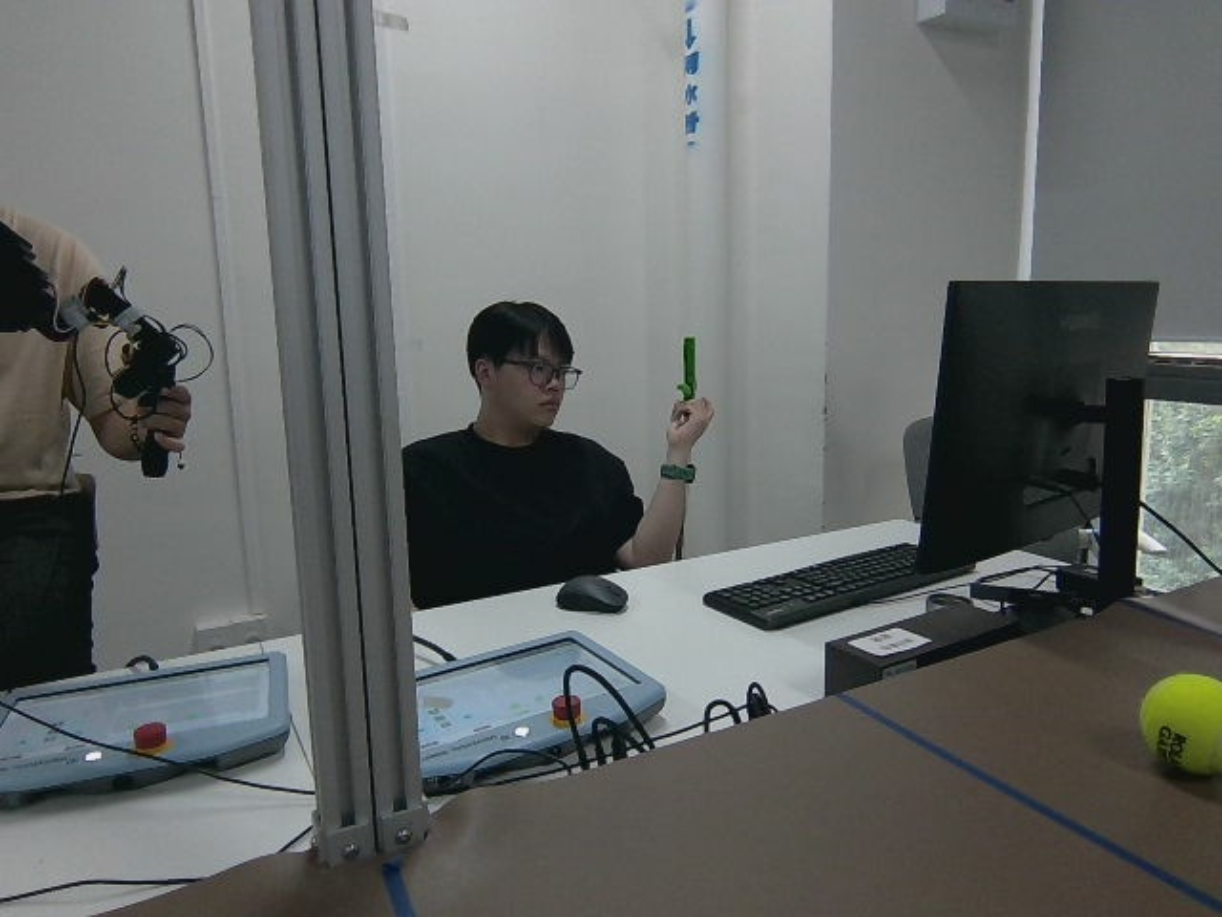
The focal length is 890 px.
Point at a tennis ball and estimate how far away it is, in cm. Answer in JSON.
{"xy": [1180, 707], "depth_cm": 60.9}
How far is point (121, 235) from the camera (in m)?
2.157
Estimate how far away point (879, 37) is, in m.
2.297
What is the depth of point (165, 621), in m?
2.298
